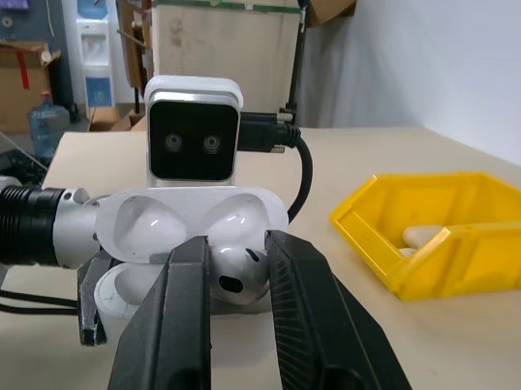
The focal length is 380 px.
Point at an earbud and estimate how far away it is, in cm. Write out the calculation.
Position in the image: (239, 271)
Opposite edges: (239, 247), (239, 304)
Apparent size = 304 - 247 = 57 px
Physical size: about 1.5 cm
Distance = focal length * physical size / apparent size = 380 * 1.5 / 57 = 10.0 cm
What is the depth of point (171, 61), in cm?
102.1
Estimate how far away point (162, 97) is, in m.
0.165
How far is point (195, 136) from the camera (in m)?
0.173
